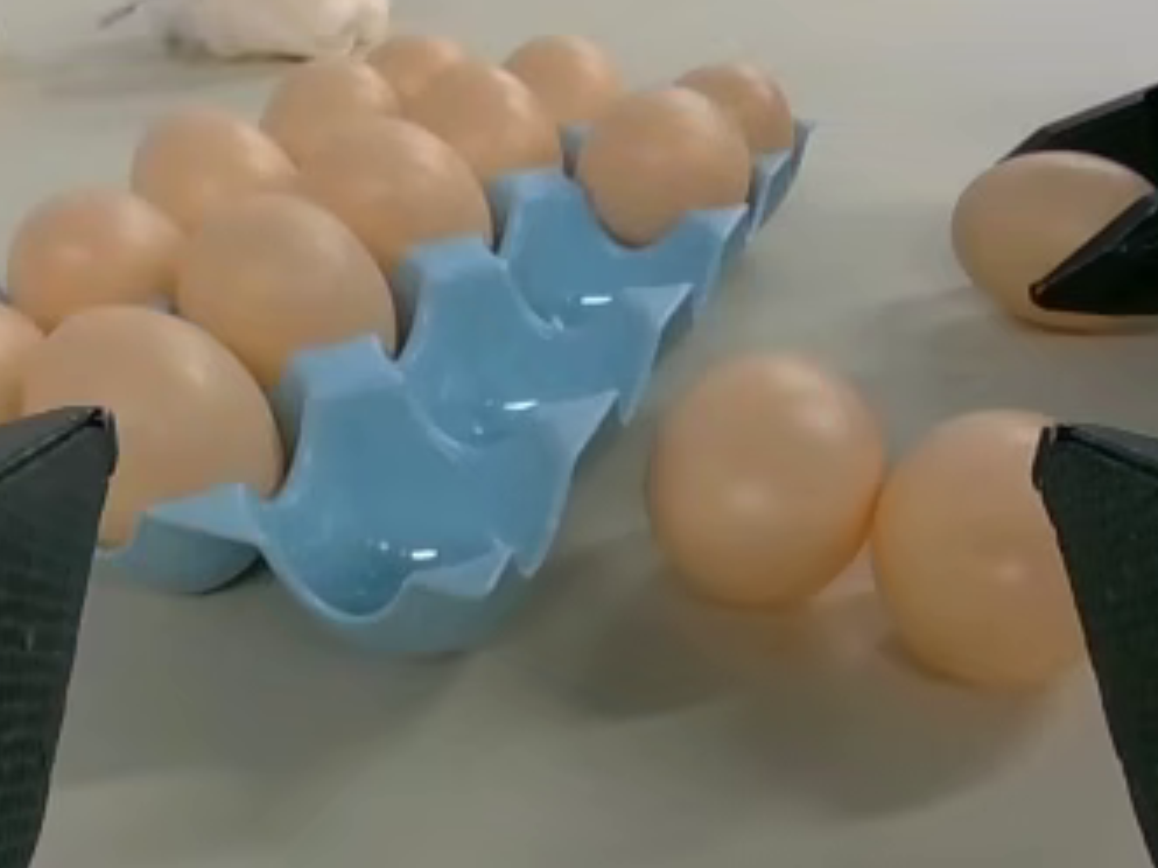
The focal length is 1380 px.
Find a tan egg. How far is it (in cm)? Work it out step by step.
Location: (767, 467)
Edge pixels: (766, 355), (766, 607)
Span in the image = 607 − 355 = 252 px
True span ≈ 4.2 cm
Distance from the camera = focal length × true span / span in the image = 1380 × 4.2 / 252 = 23.0 cm
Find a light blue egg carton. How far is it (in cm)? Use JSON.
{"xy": [407, 530], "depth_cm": 22.6}
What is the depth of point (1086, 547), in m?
0.096
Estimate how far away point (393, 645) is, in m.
0.208
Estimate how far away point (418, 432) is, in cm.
23.8
